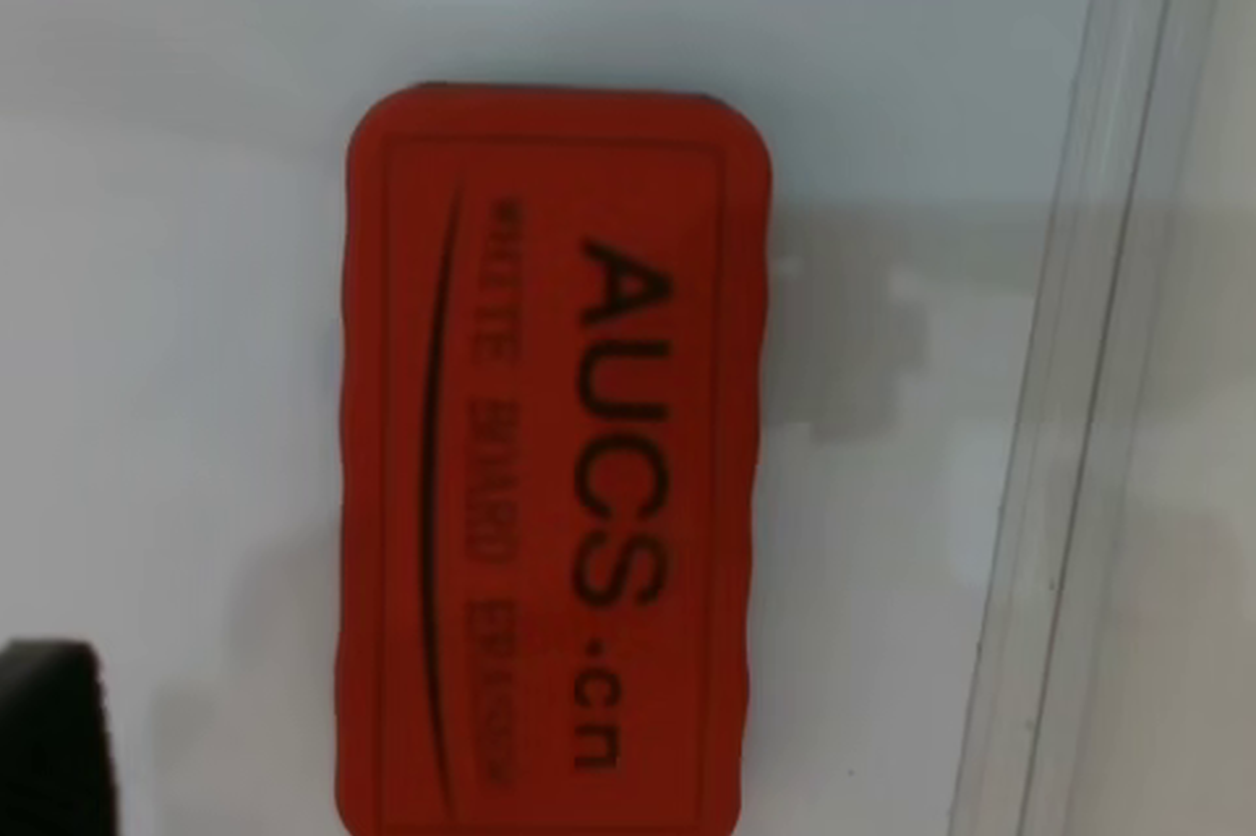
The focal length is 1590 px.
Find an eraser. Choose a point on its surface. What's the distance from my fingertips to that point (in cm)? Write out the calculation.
Where the fingertips would meet: pixel (697, 697), depth ≈ 12.0 cm
Eraser: pixel (549, 466), depth ≈ 22.1 cm
Ahead = object depth − fingertip depth = 22.1 − 12.0 = 10.1 cm
Right of the fingertips ≈ -1.8 cm
Down from the fingertips ≈ -0.7 cm
Total distance = √(ahead² + right² + down²) = √(10.1² + (-1.8)² + (-0.7)²) = 10.3 cm
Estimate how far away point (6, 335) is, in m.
0.235
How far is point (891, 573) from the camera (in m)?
0.244
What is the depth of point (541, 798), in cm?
22.6
